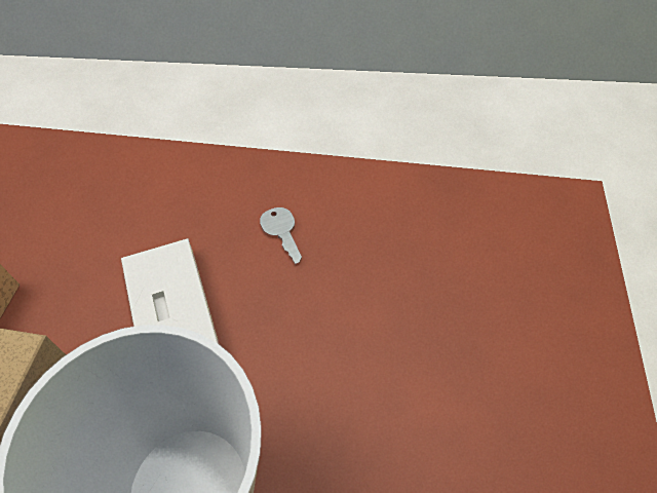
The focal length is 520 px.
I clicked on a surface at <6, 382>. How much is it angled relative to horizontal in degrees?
0
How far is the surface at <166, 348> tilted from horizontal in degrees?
82
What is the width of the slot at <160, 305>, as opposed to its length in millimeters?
7
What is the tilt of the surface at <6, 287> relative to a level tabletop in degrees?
90
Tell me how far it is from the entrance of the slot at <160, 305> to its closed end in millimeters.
6
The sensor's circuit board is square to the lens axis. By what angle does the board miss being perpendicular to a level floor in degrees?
56
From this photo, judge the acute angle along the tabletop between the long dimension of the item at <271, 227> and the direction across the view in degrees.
66
